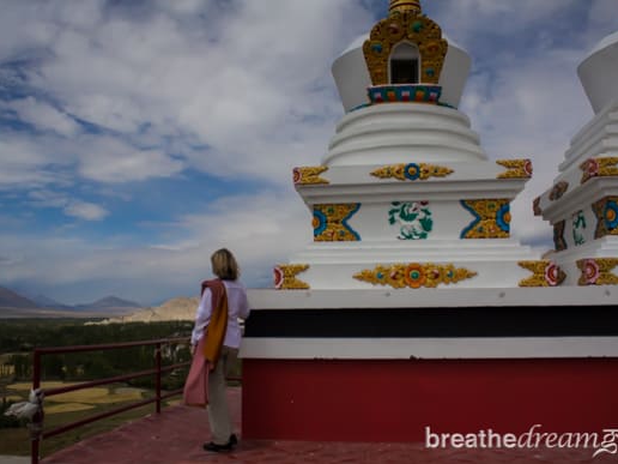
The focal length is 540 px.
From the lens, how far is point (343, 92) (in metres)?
6.99

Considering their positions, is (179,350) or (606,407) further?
(179,350)

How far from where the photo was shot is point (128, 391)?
41.9 ft

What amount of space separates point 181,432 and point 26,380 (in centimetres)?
1211

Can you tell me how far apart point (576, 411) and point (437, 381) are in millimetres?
1284

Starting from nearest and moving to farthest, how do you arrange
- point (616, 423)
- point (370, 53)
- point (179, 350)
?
point (616, 423) → point (370, 53) → point (179, 350)

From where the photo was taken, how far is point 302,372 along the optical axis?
5141 mm

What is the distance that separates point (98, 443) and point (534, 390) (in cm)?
407

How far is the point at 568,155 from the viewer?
747cm

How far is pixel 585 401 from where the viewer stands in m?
4.95

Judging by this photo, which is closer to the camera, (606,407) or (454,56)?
(606,407)

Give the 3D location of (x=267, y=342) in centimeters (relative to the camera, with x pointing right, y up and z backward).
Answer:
(-39, -104, -514)

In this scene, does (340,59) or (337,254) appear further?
(340,59)

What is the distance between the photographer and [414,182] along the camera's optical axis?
18.4 ft

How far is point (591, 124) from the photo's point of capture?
6.72 metres

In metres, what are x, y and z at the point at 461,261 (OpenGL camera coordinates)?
(1.52, -0.30, -5.37)

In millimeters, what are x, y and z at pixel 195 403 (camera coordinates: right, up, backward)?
(-945, -1432, -4567)

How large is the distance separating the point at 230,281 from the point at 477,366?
7.90 feet

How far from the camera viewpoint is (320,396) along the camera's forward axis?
5.10m

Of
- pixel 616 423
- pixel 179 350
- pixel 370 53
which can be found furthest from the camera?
pixel 179 350

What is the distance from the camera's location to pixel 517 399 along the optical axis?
16.4 feet

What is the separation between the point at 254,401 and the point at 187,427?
114 centimetres

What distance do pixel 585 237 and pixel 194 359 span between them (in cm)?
476
